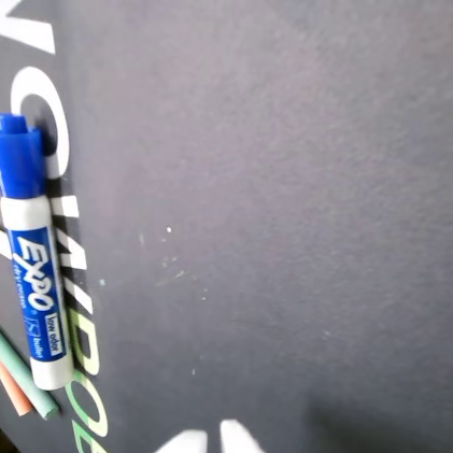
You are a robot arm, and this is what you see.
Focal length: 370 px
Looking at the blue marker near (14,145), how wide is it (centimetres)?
1.6 cm
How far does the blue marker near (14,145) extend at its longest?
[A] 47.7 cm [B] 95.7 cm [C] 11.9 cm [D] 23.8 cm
C
